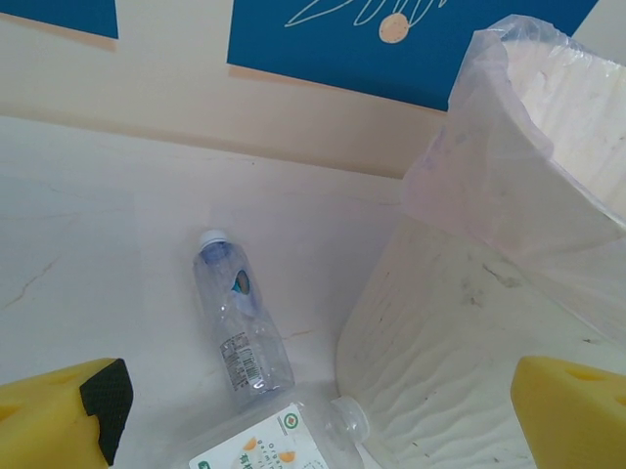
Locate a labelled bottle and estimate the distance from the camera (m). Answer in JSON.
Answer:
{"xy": [280, 445], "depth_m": 0.280}

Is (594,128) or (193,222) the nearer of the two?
(594,128)

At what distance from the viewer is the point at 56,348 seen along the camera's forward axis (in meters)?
0.328

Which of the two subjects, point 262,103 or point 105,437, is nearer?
point 105,437

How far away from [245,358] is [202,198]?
24.1 cm

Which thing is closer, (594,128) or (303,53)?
(594,128)

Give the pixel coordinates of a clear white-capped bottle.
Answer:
[240,327]

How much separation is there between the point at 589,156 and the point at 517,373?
316 millimetres

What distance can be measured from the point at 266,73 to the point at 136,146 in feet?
0.658

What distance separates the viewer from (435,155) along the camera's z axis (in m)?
0.215

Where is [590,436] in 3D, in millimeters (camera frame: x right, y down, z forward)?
(49, 36, 68)

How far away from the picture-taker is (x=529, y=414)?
0.087m

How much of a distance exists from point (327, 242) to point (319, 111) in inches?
7.32

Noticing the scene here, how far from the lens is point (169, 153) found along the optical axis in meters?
0.524

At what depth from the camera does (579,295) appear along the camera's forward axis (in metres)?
0.143

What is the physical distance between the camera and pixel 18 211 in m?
0.404

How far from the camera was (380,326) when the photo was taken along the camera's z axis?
288 mm

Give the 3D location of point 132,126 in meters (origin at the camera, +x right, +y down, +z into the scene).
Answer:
(-0.248, -0.147, 0.524)

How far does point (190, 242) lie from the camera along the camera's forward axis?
0.438m
